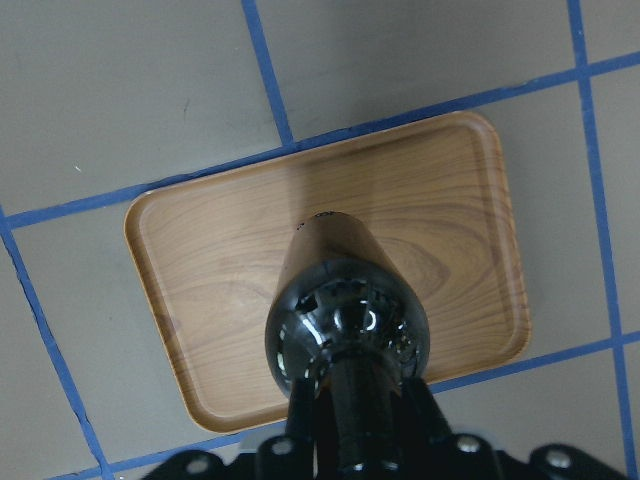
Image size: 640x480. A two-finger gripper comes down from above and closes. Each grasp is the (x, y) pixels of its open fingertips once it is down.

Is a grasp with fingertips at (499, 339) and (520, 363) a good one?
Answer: Yes

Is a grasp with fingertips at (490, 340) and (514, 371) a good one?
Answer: Yes

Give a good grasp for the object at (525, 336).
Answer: [[498, 342], [518, 364]]

